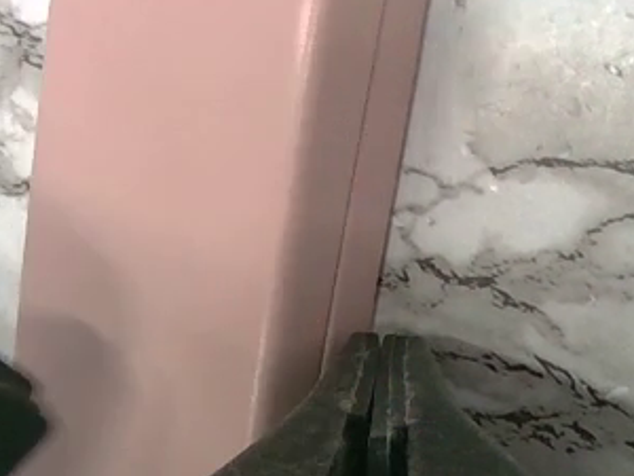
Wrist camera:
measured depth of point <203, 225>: 14.3 cm.
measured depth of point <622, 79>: 12.5 cm.
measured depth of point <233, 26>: 13.6 cm.
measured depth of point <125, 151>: 15.4 cm.
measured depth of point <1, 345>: 23.6 cm.
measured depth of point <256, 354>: 13.8 cm.
